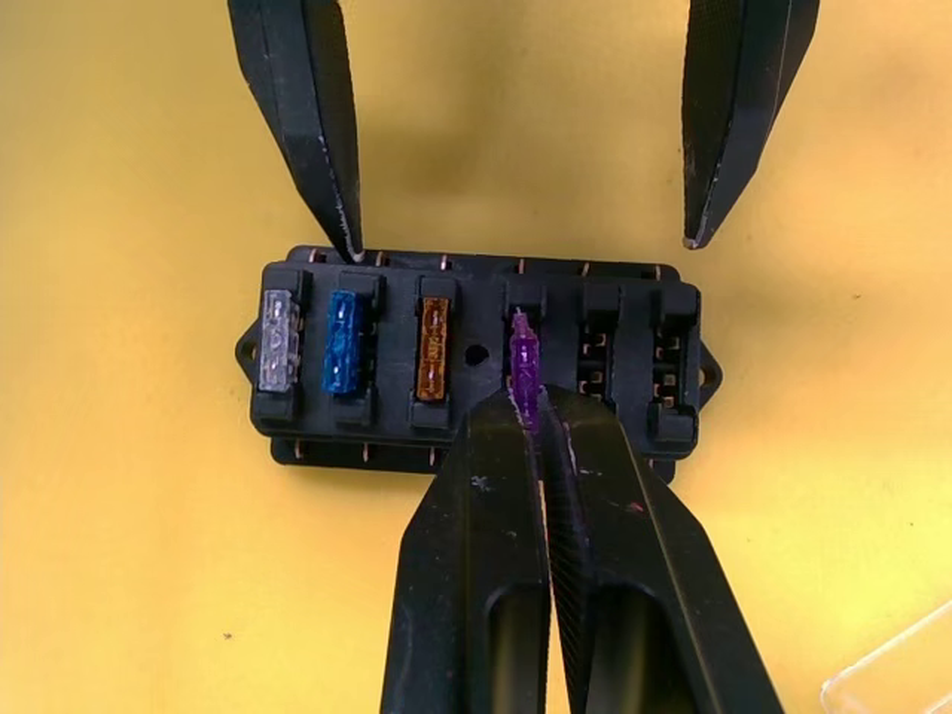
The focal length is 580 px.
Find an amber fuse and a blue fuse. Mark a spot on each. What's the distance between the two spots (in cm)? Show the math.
Amber fuse: pixel (433, 347), depth ~ 12.4 cm
Blue fuse: pixel (344, 341), depth ~ 12.3 cm
Gap in the image plane ~ 1.9 cm
Depth gap = 12.4 - 12.3 = 0.1 cm
Distance = sqrt(gap in the image plane**2 + depth gap**2) = sqrt(1.9**2 + 0.1**2) = 1.9 cm
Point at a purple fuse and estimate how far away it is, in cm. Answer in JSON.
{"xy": [521, 381], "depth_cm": 10.0}
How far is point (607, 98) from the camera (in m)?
0.153
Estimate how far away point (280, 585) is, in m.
0.137
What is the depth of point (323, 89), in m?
0.100
